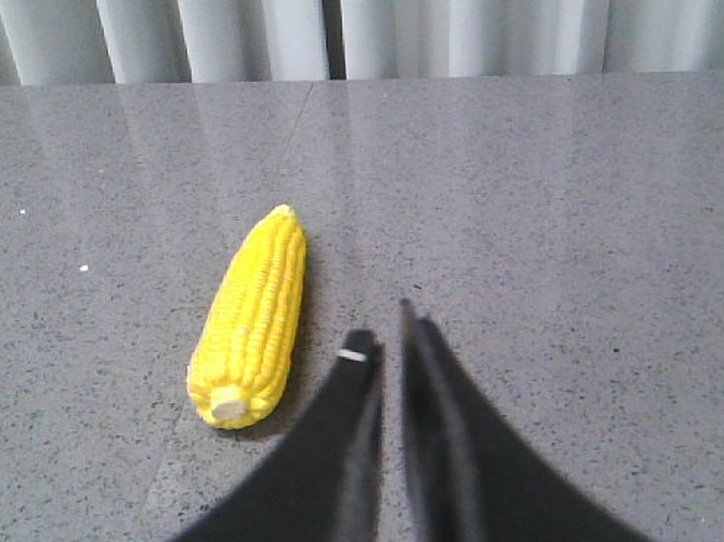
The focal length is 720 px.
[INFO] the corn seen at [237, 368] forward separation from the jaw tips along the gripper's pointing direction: 19.9 centimetres
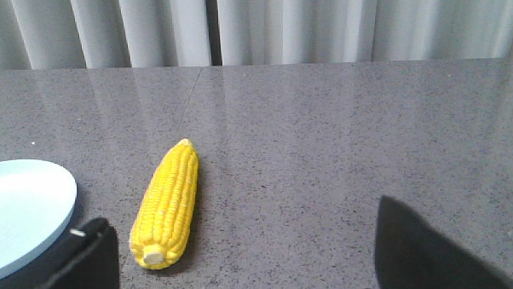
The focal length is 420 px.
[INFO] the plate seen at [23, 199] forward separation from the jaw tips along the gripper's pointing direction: 30.7 centimetres
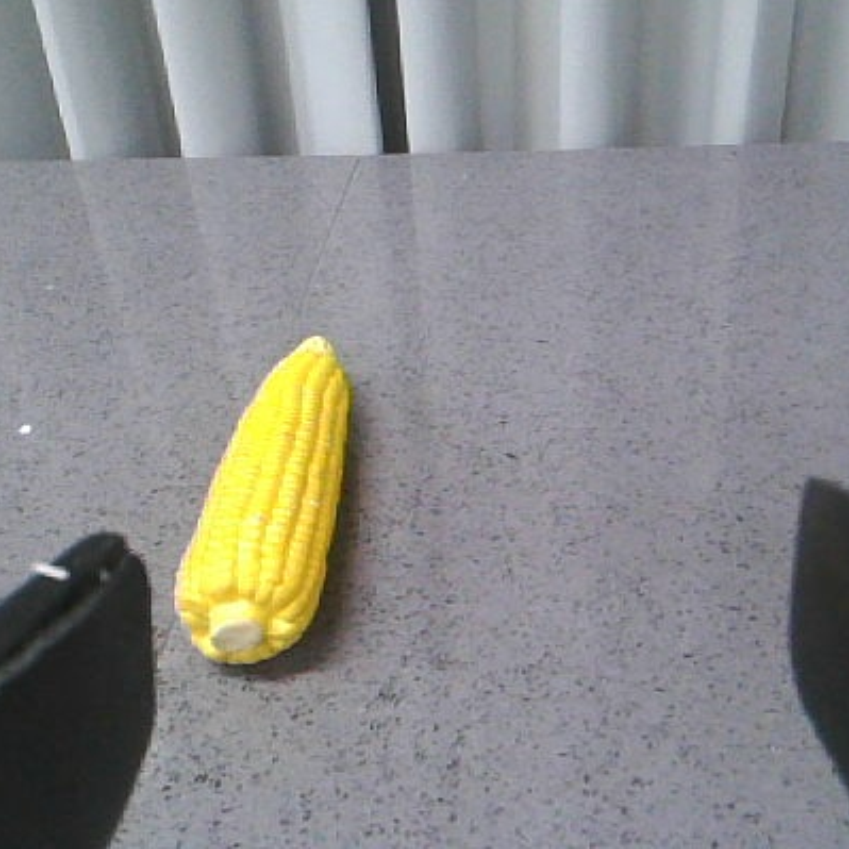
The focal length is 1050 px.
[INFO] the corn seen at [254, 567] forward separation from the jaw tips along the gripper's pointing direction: 20.0 centimetres
